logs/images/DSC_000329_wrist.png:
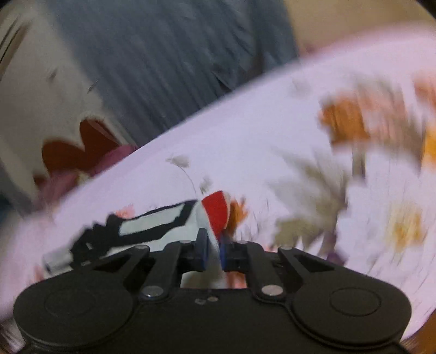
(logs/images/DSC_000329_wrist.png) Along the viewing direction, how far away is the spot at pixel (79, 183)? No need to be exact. 1.36 metres
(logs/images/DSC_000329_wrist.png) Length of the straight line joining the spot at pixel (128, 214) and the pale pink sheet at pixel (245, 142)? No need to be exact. 0.19 metres
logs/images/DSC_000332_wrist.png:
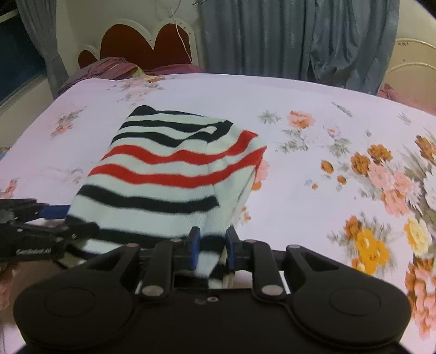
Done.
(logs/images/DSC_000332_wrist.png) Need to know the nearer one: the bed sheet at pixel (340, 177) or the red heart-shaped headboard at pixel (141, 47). The bed sheet
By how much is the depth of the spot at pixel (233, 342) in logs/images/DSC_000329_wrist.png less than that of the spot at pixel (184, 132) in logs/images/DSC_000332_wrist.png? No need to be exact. 0.24 metres
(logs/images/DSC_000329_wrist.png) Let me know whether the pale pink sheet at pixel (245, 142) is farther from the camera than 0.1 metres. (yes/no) Yes
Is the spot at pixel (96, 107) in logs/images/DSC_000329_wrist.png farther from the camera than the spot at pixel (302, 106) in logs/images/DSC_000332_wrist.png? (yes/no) Yes
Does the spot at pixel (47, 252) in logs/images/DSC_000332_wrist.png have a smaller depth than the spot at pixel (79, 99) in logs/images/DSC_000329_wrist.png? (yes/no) Yes
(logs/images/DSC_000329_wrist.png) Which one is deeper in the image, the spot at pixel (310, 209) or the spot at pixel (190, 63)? The spot at pixel (190, 63)
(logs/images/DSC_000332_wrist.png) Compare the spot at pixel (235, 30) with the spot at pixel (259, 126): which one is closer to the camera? The spot at pixel (259, 126)
